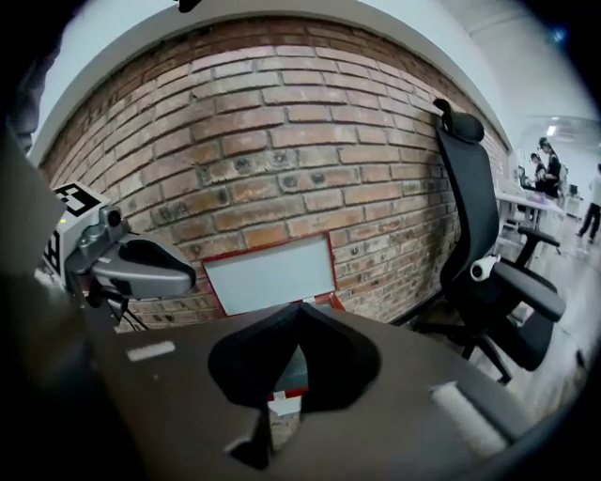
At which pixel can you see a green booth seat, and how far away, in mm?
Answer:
I can't tell, because I don't see any green booth seat.
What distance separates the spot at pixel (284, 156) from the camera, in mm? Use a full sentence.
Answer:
As far as I can tell, the spot at pixel (284, 156) is 332 mm from the camera.
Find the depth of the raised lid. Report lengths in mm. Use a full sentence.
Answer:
The range from the camera to the raised lid is 400 mm.
